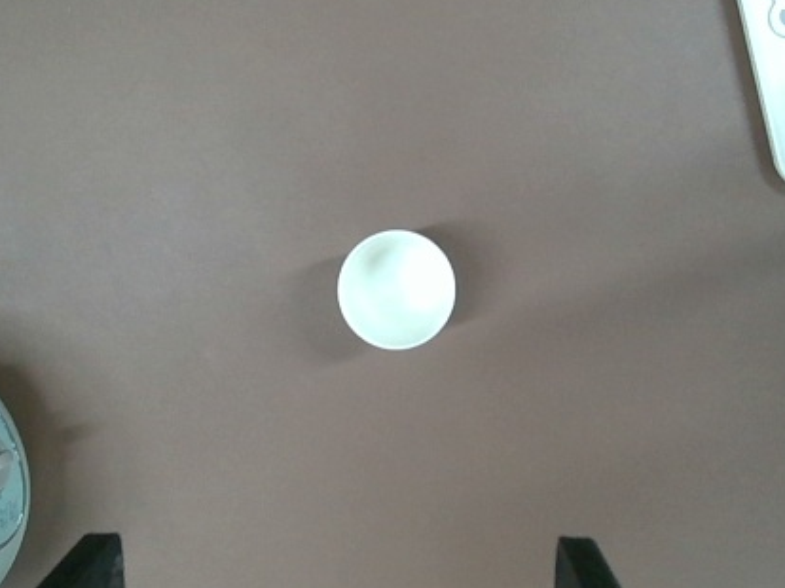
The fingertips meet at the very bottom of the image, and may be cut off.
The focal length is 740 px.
How far laterally do the gripper fingers have to travel to be aligned with the white cup in inches?
=> right: 0.8
how far forward must the claw go to be level with the white cup
Use inches.
=> 14.9
Tell me whether the hand should shift up or down, as the wrist camera sees it, to point at the white cup.
=> up
